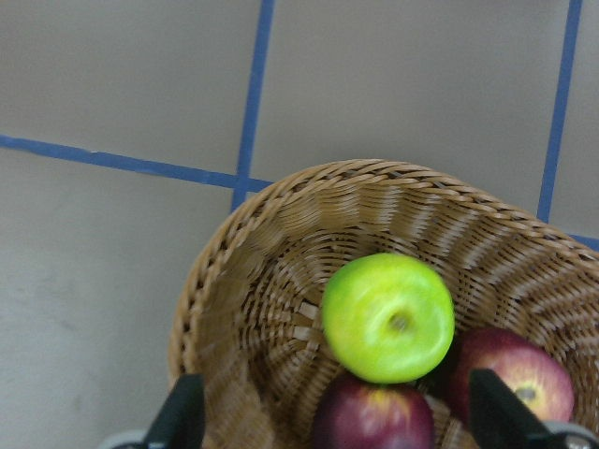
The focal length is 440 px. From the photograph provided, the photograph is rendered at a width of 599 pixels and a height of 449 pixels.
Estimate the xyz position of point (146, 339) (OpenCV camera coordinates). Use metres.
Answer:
(-0.113, 0.084, 0.317)

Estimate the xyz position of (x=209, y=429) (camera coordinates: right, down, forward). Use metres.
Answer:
(-0.054, 0.120, 0.255)

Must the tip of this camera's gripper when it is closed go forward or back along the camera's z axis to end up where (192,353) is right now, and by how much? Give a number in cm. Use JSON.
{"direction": "forward", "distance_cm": 8.9}

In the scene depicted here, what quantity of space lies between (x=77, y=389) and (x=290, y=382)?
0.508 ft

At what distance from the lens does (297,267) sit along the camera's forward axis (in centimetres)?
30.9

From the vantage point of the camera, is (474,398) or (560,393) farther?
(560,393)

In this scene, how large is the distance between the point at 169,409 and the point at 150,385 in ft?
0.72

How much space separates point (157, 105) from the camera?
0.32m

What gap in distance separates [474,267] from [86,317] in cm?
28.4

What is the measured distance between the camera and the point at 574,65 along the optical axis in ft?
1.11

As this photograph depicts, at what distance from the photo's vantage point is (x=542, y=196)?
1.107 ft

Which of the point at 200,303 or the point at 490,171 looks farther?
the point at 490,171

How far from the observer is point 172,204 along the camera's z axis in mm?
317

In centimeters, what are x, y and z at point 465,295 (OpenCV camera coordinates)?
(12.1, 5.2, 32.0)

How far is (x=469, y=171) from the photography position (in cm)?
33.3

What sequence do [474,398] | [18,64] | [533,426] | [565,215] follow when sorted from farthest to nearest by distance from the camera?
[565,215]
[18,64]
[474,398]
[533,426]

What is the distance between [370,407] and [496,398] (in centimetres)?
14.4

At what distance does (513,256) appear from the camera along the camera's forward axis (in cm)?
29.4

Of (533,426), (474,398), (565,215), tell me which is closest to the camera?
(533,426)

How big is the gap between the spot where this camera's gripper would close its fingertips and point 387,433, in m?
0.12

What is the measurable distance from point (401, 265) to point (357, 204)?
4.9 cm

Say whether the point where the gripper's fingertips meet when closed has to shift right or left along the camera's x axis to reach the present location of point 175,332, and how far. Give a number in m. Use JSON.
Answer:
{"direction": "left", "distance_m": 0.084}

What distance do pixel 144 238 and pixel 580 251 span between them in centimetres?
29.3

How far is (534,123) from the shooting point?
0.34 m

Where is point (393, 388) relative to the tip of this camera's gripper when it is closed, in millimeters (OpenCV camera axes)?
(44, 42, 104)

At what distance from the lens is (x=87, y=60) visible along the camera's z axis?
31.2cm

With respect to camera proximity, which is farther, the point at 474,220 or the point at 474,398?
the point at 474,220
